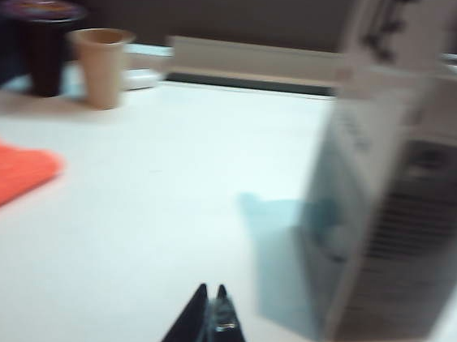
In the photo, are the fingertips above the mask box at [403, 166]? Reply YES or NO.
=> NO.
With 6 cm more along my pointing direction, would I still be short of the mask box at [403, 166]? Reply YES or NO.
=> YES.
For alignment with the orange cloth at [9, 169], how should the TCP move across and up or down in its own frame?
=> You'd move 21.9 cm left and 10.7 cm down.
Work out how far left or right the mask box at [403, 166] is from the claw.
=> 8.1 cm right, roughly.
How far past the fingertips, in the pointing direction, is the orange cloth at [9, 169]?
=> About 23.2 cm along the axis.
